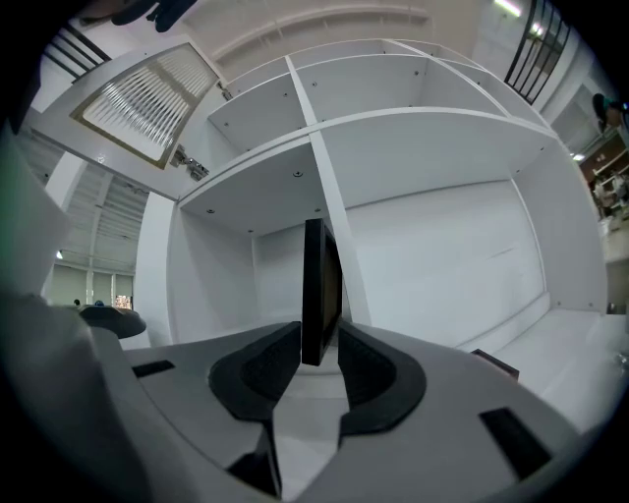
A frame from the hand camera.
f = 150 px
- Distance of the point at 225,329 from the lens in cm? Round it.
= 25
- Depth ordering question: the point at 260,270 in front of the point at 347,232 relative to the camera? (yes/no)
= No
- For this image, determine the depth of the point at 253,221. (Unit: cm) Round it.
= 33
- Which is closer: the point at 226,310, the point at 351,144?
= point at 351,144
- How far is the point at 294,209 from me, looking through this camera in cm? Round it.
= 31
